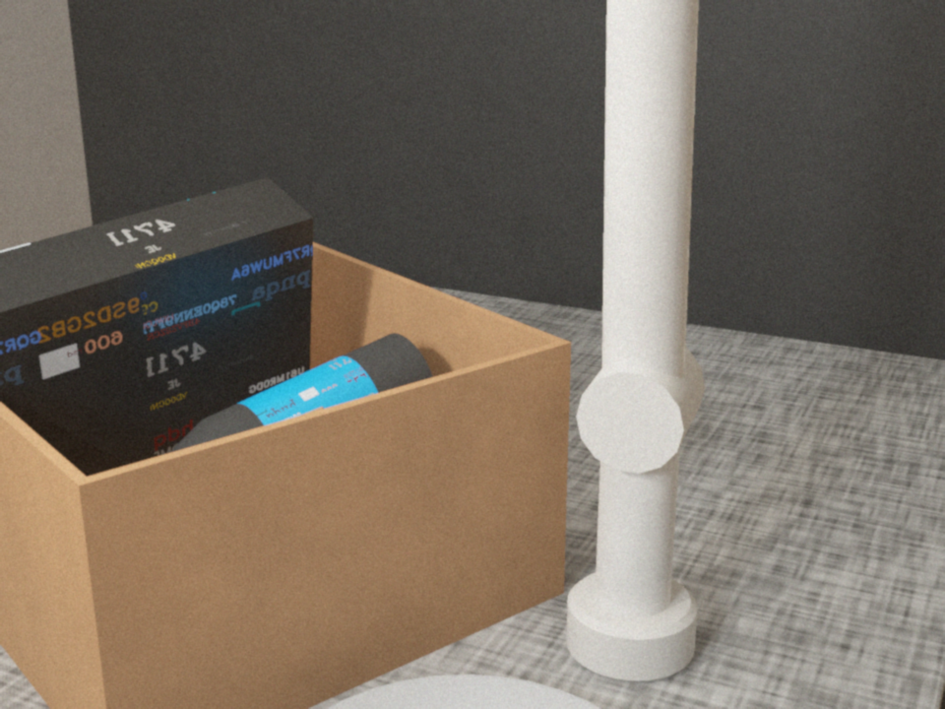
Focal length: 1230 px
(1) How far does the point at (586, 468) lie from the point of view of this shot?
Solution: From the viewpoint of this photo, the point at (586, 468) is 0.957 m away.
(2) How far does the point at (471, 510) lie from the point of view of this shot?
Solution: From the viewpoint of this photo, the point at (471, 510) is 0.712 m away.
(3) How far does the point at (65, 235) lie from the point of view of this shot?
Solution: From the viewpoint of this photo, the point at (65, 235) is 0.736 m away.
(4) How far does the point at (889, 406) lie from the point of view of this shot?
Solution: From the viewpoint of this photo, the point at (889, 406) is 1.072 m away.
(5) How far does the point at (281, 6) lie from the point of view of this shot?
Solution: From the viewpoint of this photo, the point at (281, 6) is 1.366 m away.
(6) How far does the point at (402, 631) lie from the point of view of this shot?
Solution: From the viewpoint of this photo, the point at (402, 631) is 0.704 m away.
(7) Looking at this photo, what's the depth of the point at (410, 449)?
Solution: The point at (410, 449) sits 0.670 m from the camera.
